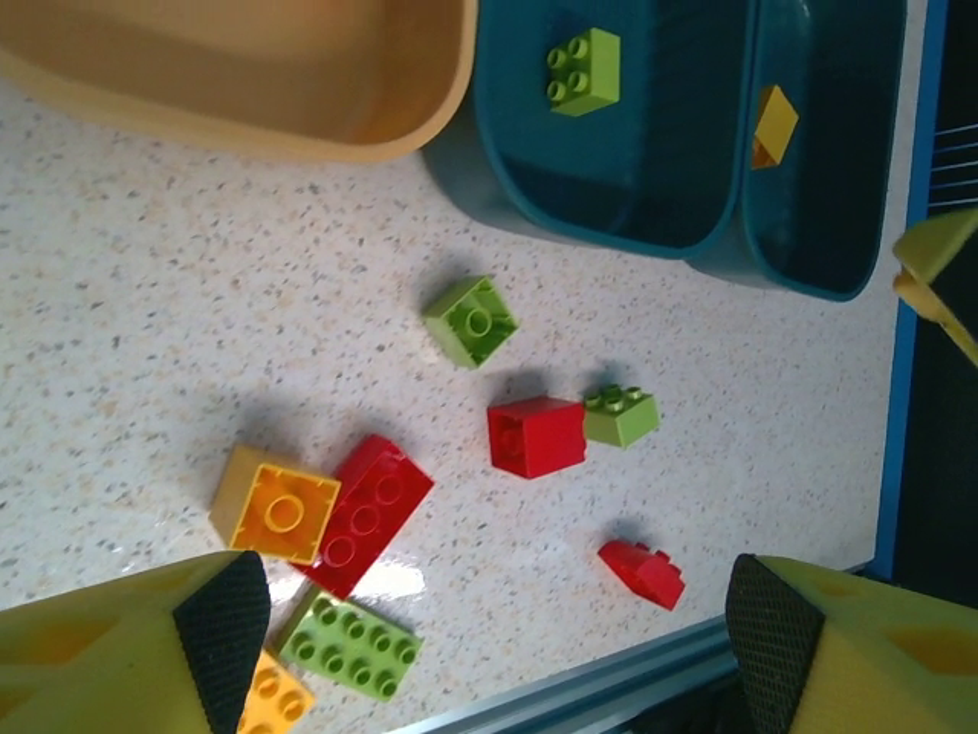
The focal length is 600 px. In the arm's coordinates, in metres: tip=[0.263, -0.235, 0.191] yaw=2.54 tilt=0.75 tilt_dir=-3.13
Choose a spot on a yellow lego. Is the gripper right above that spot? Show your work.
Yellow lego: at (272, 505)
Going straight down, the gripper lands at: (230, 425)
Offset right in the picture ≈ 0.005 m
Offset up in the picture ≈ -0.023 m
Picture right, in the arm's axes = (cos(yaw), sin(yaw)) = (cos(2.54), sin(2.54)) = (-0.824, 0.566)
Picture up, in the arm's axes = (-sin(yaw), cos(yaw)) = (-0.566, -0.824)
Move = offset right · picture right + offset up · picture up = 0.005 · (-0.824, 0.566) + (-0.023) · (-0.566, -0.824) = (0.009, 0.022) m
New position = tip + move = (0.263, -0.235) + (0.009, 0.022) = (0.272, -0.213) m
Distance to move = √(0.009² + 0.022²) = 0.024 m
Lined up (within 0.02 m)? 0.024 ≥ 0.02, so no
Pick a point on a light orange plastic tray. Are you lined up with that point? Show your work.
Light orange plastic tray: at (317, 80)
Going straight down, the gripper lands at: (230, 425)
Offset right in the picture ≈ 0.035 m
Offset up in the picture ≈ 0.142 m
Picture right, in the arm's axes = (cos(yaw), sin(yaw)) = (cos(2.54), sin(2.54)) = (-0.824, 0.566)
Picture up, in the arm's axes = (-sin(yaw), cos(yaw)) = (-0.566, -0.824)
Move = offset right · picture right + offset up · picture up = 0.035 · (-0.824, 0.566) + 0.142 · (-0.566, -0.824) = (-0.109, -0.097) m
New position = tip + move = (0.263, -0.235) + (-0.109, -0.097) = (0.154, -0.332) m
Distance to move = √((-0.109)² + (-0.097)²) = 0.146 m
Lined up (within 0.02 m)? 0.146 ≥ 0.02, so no
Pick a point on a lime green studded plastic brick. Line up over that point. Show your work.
Lime green studded plastic brick: at (586, 64)
Going straight down, the gripper lands at: (230, 425)
Offset right in the picture ≈ 0.160 m
Offset up in the picture ≈ 0.168 m
Picture right, in the arm's axes = (cos(yaw), sin(yaw)) = (cos(2.54), sin(2.54)) = (-0.824, 0.566)
Picture up, in the arm's axes = (-sin(yaw), cos(yaw)) = (-0.566, -0.824)
Move = offset right · picture right + offset up · picture up = 0.160 · (-0.824, 0.566) + 0.168 · (-0.566, -0.824) = (-0.227, -0.048) m
New position = tip + move = (0.263, -0.235) + (-0.227, -0.048) = (0.036, -0.283) m
Distance to move = √((-0.227)² + (-0.048)²) = 0.232 m
Already lined up (within 0.02 m)? 0.232 ≥ 0.02, so no
